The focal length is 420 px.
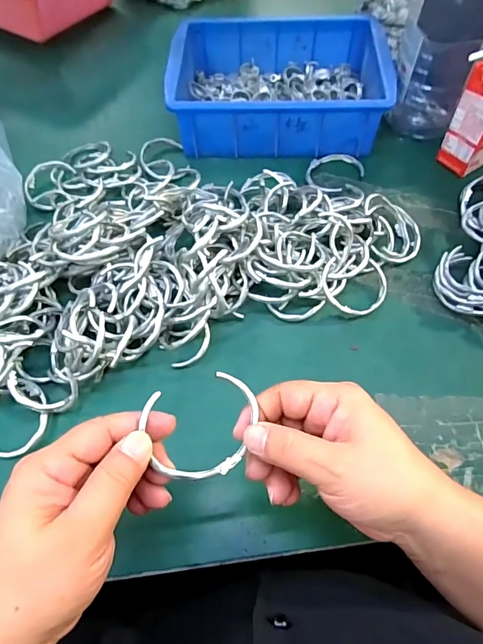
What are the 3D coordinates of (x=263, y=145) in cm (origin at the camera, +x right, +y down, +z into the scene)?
(2.5, -20.2, 48.3)

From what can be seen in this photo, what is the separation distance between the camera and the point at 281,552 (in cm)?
29.6

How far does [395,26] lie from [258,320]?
16.00 inches

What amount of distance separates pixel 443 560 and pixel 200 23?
597mm

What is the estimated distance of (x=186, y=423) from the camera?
340 millimetres

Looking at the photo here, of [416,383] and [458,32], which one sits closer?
[416,383]

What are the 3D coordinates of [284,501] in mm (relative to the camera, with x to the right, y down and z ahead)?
(25, 105, 247)

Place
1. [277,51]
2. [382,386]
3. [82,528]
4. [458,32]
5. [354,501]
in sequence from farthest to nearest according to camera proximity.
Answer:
[277,51]
[458,32]
[382,386]
[354,501]
[82,528]

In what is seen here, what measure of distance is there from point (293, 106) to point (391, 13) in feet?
0.632

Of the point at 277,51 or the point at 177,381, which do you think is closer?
the point at 177,381

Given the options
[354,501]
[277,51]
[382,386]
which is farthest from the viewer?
[277,51]

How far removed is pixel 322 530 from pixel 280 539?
3.2 centimetres

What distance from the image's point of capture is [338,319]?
387 mm

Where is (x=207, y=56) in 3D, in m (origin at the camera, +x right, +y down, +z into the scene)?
(-0.045, -0.345, 0.548)

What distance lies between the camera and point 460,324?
0.379 m

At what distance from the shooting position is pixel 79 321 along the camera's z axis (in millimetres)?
366

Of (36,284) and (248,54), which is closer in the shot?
(36,284)

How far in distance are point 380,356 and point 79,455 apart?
0.844ft

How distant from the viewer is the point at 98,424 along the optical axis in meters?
0.218

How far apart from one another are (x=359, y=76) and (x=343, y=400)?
47.8 cm

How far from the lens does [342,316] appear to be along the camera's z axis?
1.271ft

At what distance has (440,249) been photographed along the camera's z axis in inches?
16.47

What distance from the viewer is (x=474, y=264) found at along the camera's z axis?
38.9cm
